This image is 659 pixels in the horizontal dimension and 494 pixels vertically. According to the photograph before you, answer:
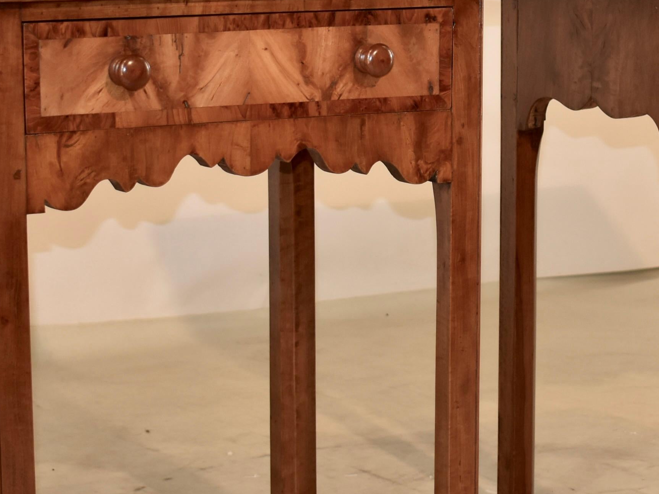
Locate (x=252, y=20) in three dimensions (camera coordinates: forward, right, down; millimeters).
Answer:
(2224, -98, -291)

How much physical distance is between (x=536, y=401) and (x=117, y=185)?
188cm

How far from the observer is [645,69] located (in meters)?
2.59

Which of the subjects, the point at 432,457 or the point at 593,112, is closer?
the point at 432,457

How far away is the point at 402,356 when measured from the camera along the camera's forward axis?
4.27 metres

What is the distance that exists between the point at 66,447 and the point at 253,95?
1.52m

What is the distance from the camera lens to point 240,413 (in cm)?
377

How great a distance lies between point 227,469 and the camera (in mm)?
3378

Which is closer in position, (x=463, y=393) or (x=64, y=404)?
(x=463, y=393)

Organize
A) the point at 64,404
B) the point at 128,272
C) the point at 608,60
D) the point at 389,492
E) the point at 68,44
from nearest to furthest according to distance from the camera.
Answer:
the point at 68,44
the point at 608,60
the point at 389,492
the point at 64,404
the point at 128,272

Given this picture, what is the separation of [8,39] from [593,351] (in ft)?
8.14

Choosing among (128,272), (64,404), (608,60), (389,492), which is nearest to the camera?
(608,60)

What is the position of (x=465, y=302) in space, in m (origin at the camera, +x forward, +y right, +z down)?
(2.46, 0.19, 0.08)

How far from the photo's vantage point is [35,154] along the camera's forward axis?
84.4 inches

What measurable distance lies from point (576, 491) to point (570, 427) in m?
0.43

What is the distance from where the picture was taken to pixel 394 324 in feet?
15.2

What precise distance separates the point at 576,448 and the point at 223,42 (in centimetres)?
155

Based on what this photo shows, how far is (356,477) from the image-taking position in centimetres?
332

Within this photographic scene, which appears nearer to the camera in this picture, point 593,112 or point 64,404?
point 64,404

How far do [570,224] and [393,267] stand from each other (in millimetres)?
608

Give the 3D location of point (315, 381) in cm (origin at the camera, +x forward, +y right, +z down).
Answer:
(316, -3, 25)

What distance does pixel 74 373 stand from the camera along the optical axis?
4.18 metres

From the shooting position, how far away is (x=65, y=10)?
83.5 inches
